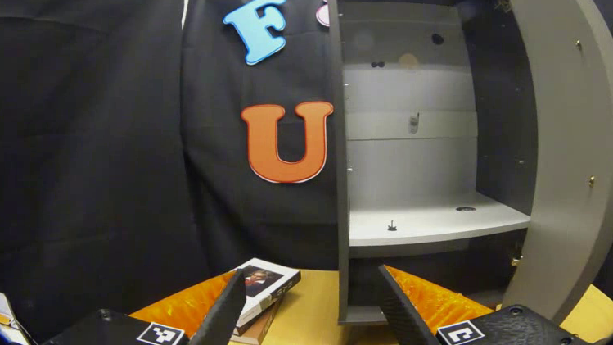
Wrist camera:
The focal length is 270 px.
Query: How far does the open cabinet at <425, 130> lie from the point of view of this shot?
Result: 57.4cm
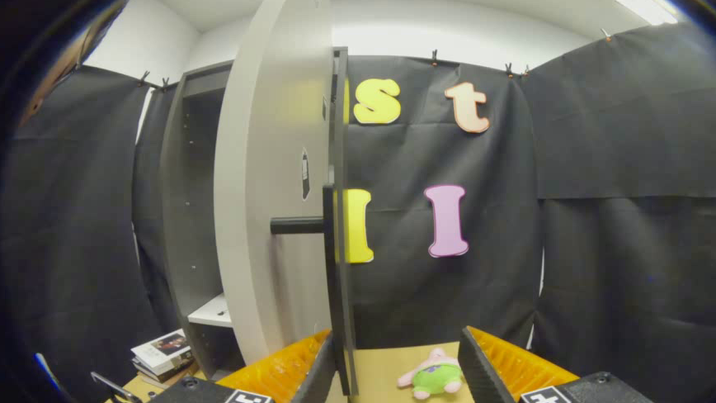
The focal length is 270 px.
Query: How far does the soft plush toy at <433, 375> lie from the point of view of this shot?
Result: 40.6cm
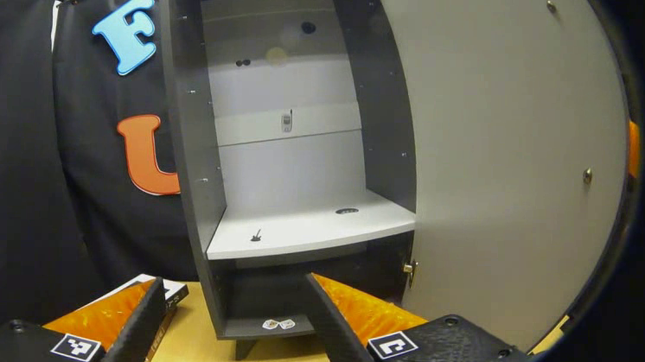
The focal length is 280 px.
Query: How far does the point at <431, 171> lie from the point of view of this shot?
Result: 36.5cm
